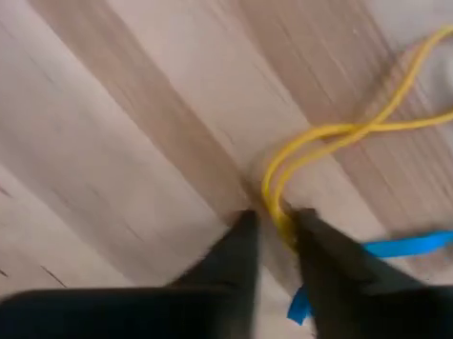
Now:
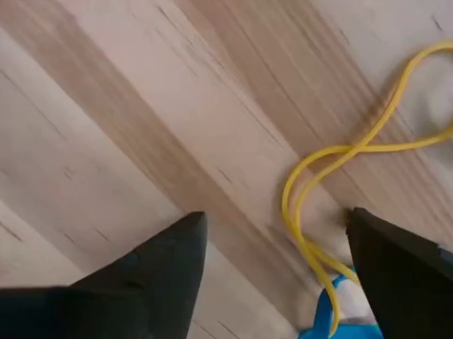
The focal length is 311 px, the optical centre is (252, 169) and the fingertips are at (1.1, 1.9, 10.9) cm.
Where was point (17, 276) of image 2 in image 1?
[7, 234]
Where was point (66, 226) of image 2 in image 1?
[61, 186]
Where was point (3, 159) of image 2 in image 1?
out of view
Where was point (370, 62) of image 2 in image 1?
[389, 18]
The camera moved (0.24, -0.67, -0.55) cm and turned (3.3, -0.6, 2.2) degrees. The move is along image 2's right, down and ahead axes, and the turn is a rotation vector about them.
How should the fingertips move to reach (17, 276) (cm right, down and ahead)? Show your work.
In image 1: (7, 234)
Lens distortion: small
Without the rotation = (7, 234) rotated by (-3.3, 0.6, -2.2) degrees = (12, 262)
Disparity in y = 262 − 276 = -14 px
Pixels from centre = 262 − 169 = 93 px
Depth = (focal length × move down − pixels from centre × move ahead) / disparity = (311 × (-0.67) − 93 × (-0.55)) / (-14) = (-208.37 − (-51.15)) / (-14) = -157.22 / (-14) = 11.2 cm
Right of the camera = (x − centre x) × depth / focal length = (17 − 252) × 11.2 / 311 = -8.5 cm
Down from the camera = (y − centre y) × depth / focal length = (276 − 169) × 11.2 / 311 = 3.9 cm
From the fingertips = (right, down, depth) − fingertips = (-8.5, 3.9, 11.2) − (1.1, 1.9, 10.9) = (-9.6, 2.0, 0.3) cm
Between the fingers? no
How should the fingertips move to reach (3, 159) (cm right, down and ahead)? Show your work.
In image 1: out of view, so can't triangulate
Depth by eye ≈ 10.2 cm
Right of the camera = (x − centre x) × depth / focal length = (3 − 252) × 10.2 / 311 = -8.2 cm
Down from the camera = (y − centre y) × depth / focal length = (159 − 169) × 10.2 / 311 = -0.3 cm
From the fingertips = (right, down, depth) − fingertips = (-8.2, -0.3, 10.2) − (1.1, 1.9, 10.9) = (-9.3, -2.2, -0.7) cm
Between the fingers? no
